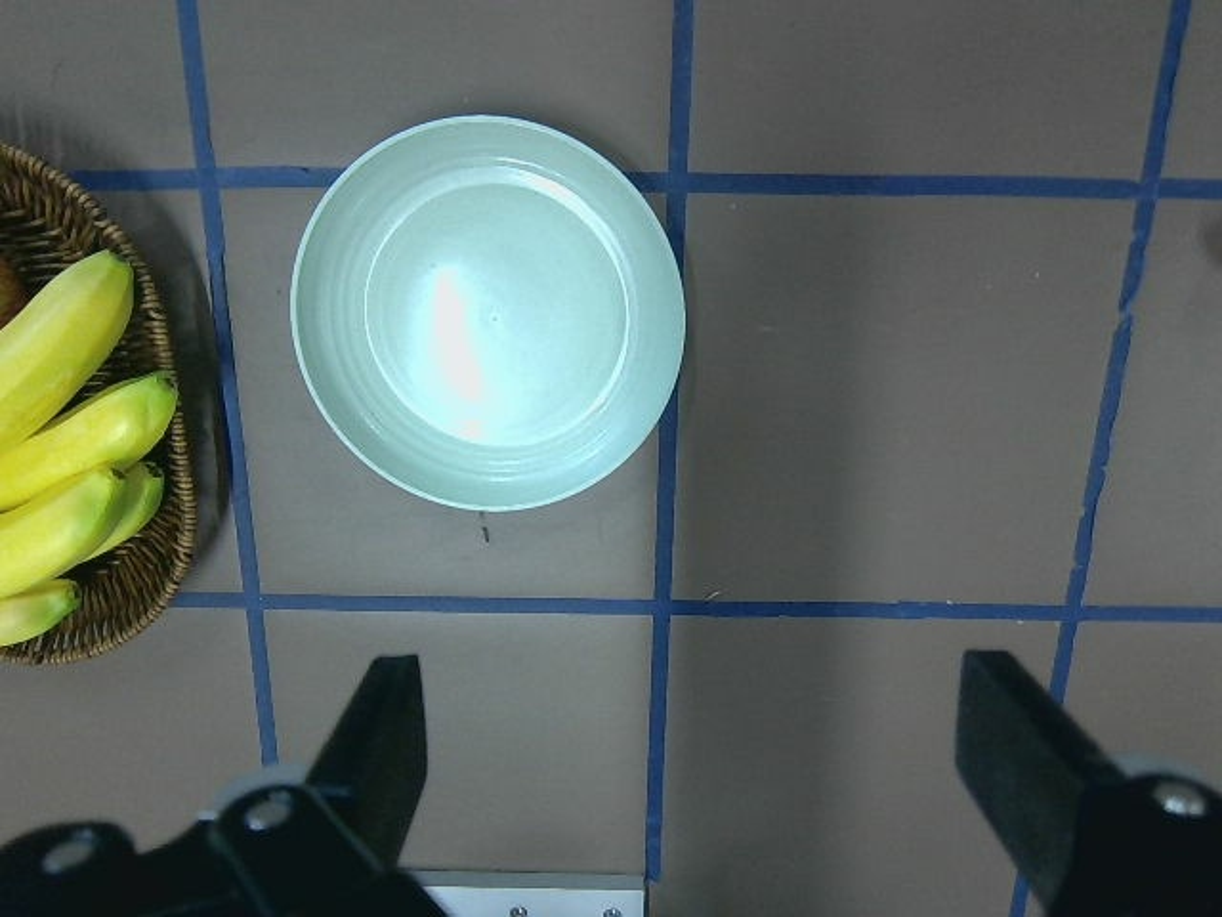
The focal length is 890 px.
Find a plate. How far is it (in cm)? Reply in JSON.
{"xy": [485, 306], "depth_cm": 46.8}
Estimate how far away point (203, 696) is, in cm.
54.6
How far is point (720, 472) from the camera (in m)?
0.50
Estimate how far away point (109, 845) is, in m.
0.09
